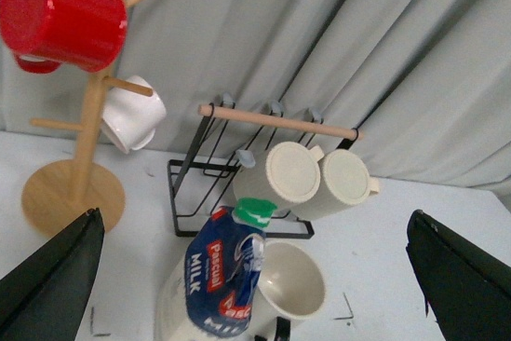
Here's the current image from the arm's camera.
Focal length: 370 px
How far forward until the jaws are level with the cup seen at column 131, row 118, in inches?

11.3 in.

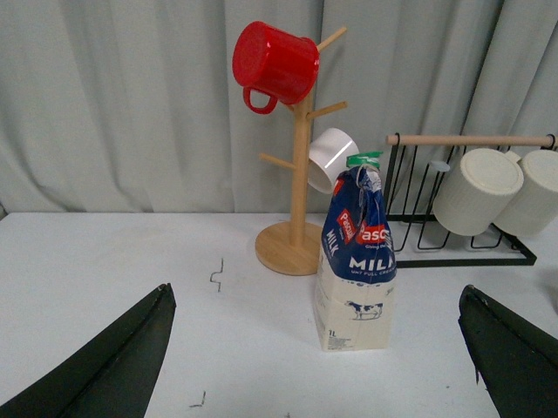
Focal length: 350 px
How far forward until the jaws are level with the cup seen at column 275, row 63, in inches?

11.6 in.

